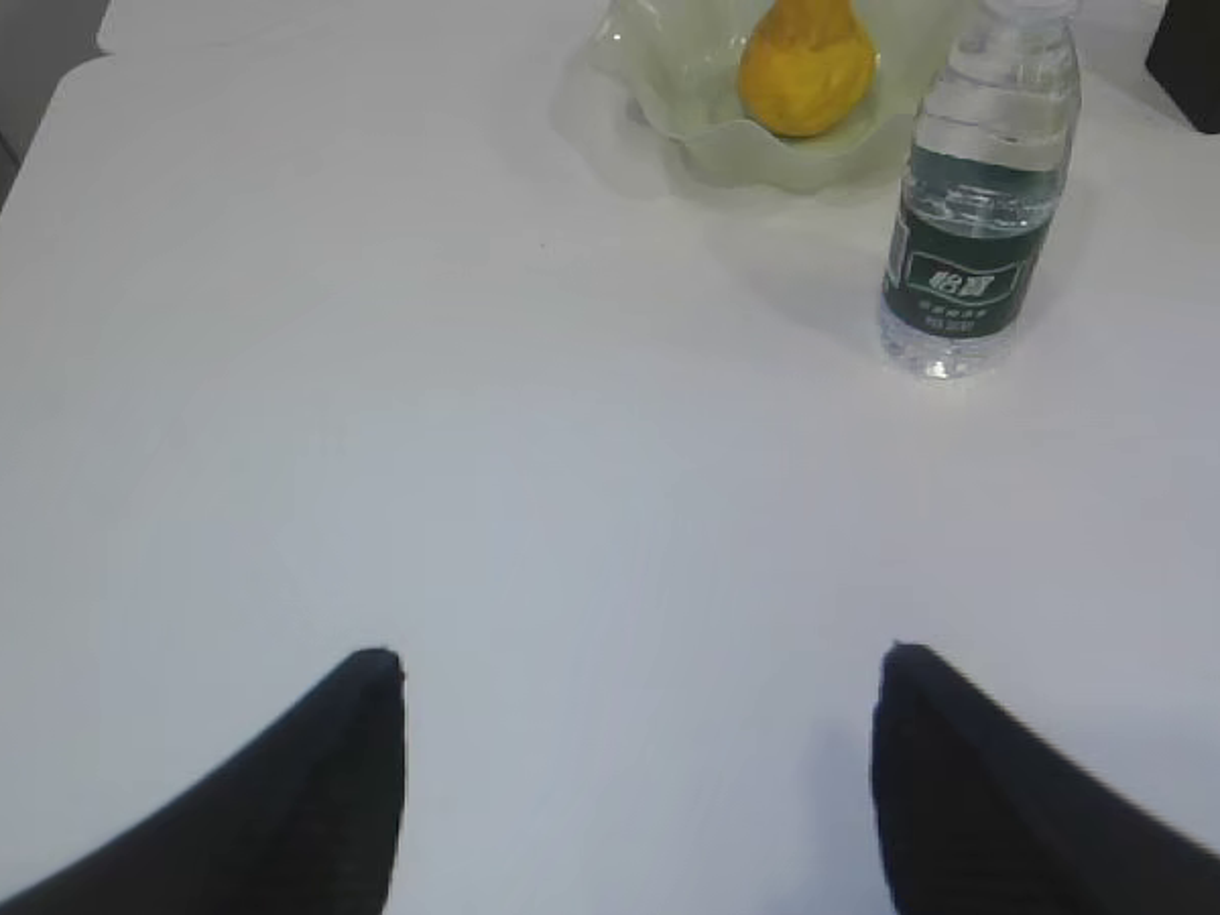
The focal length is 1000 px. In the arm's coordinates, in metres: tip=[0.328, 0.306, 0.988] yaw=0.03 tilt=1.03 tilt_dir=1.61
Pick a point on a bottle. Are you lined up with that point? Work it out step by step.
Bottle: at (1001, 106)
Spot straight below the gripper: below the picture
Error right in the picture: about 0.129 m
Error up in the picture: about 0.267 m
Picture right, in the arm's axes = (cos(yaw), sin(yaw)) = (cos(0.03), sin(0.03)) = (1.000, 0.030)
Picture up, in the arm's axes = (-sin(yaw), cos(yaw)) = (-0.030, 1.000)
Move = error right * picture right + error up * picture up = 0.129 * (1.000, 0.030) + 0.267 * (-0.030, 1.000) = (0.121, 0.271) m
Target = tip + move = (0.328, 0.306) + (0.121, 0.271) = (0.449, 0.577) m
Distance to move = sqrt(0.121^2 + 0.271^2) = 0.297 m
Lined up (within 0.02 m)? 0.297 >= 0.02, so no
